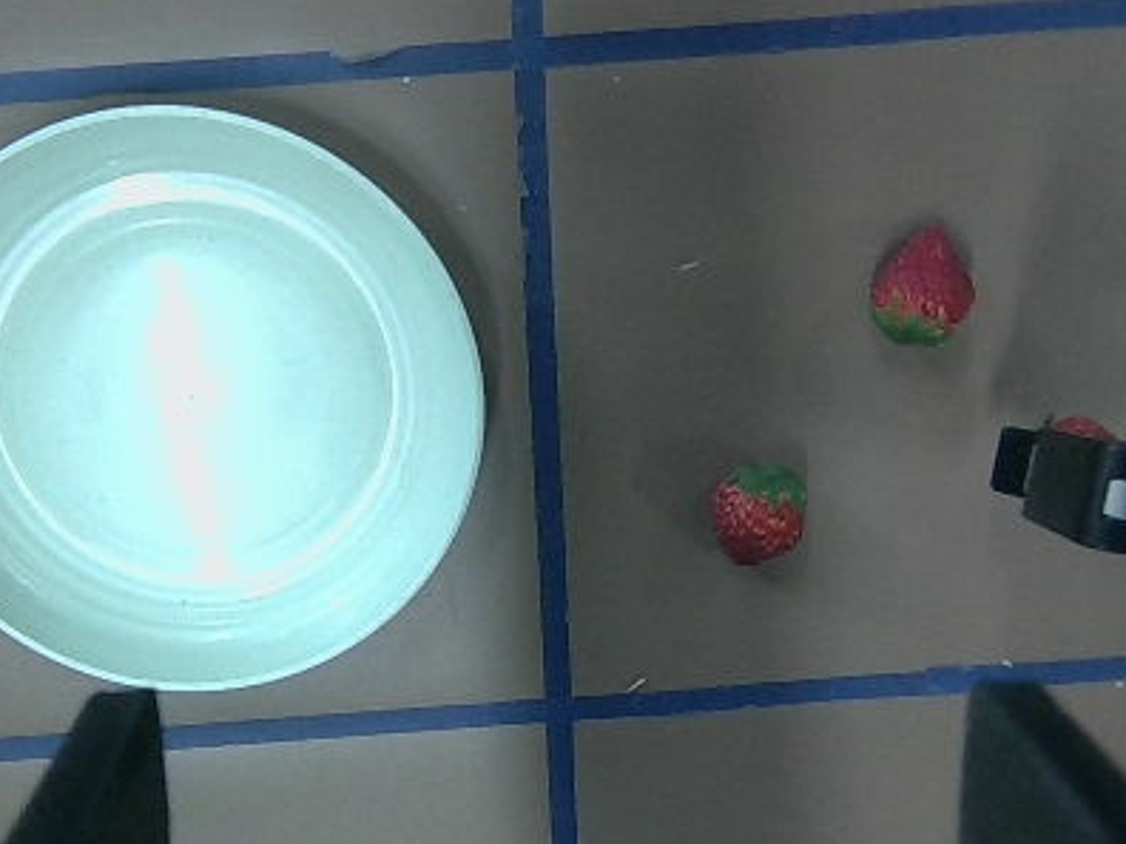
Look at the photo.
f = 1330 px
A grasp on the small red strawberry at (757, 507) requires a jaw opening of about 2.9 cm.
